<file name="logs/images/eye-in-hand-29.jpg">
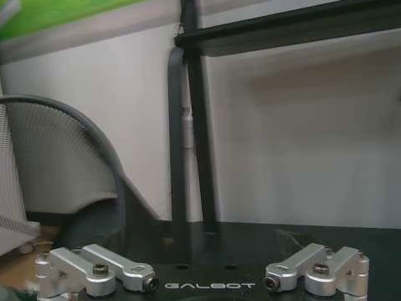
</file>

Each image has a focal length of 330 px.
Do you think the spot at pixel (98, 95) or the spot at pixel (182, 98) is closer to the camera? spot at pixel (182, 98)
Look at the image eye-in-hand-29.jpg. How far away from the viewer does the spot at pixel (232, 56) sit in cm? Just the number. 95
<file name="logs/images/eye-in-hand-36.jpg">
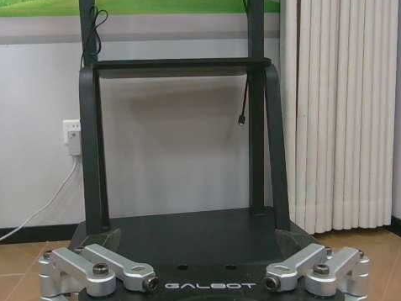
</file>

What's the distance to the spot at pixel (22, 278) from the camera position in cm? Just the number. 90
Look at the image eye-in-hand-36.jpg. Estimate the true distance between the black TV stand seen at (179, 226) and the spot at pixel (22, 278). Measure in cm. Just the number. 48
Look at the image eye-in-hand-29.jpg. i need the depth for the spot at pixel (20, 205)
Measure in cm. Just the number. 105
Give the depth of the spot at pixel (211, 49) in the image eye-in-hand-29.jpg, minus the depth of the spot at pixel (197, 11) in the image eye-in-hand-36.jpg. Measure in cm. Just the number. -36
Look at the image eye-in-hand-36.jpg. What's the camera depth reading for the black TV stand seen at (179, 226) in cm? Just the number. 105
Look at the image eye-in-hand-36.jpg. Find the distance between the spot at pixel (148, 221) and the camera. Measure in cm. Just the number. 110
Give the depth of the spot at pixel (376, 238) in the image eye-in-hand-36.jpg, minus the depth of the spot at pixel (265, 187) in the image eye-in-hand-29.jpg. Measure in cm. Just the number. 16
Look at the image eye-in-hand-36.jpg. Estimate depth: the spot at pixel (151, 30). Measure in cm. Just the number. 112
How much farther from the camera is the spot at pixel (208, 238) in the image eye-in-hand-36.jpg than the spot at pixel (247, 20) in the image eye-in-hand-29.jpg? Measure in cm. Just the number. 33
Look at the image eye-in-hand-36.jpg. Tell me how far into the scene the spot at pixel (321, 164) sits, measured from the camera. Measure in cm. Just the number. 111
